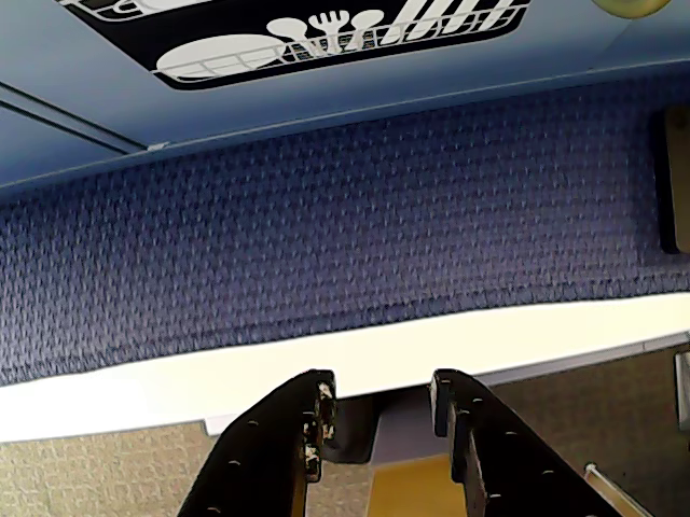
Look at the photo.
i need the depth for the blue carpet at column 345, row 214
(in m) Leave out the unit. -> 0.364
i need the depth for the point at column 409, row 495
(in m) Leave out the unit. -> 0.389
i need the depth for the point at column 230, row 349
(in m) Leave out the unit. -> 0.373
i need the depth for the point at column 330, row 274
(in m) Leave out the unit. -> 0.367
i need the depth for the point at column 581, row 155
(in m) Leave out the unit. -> 0.359
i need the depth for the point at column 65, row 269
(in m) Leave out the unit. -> 0.372
